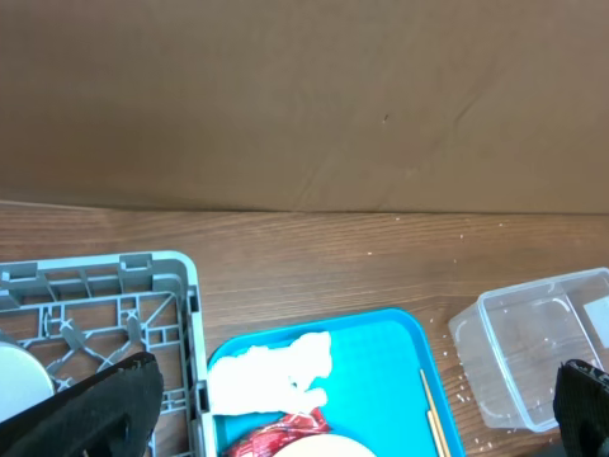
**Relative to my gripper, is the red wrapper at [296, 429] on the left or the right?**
Left, that's it.

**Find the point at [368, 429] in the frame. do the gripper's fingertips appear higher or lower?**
The gripper's fingertips are higher in the frame.

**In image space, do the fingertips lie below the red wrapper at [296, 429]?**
No.

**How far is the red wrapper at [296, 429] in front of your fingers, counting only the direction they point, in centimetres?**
Around 24.9 centimetres to go.

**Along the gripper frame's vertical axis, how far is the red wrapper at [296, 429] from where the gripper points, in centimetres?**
The gripper should go 34.0 centimetres down.

